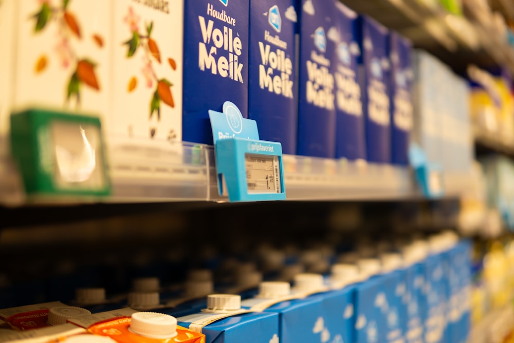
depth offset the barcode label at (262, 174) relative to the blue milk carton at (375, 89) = -12.5 in.
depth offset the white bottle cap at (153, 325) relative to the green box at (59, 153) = 3.7 in.
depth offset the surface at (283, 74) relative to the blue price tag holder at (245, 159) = 4.8 in.
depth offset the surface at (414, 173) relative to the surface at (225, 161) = 16.8 in.
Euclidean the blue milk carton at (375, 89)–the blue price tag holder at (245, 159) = 15.1 in.
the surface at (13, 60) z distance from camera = 19.7 in.
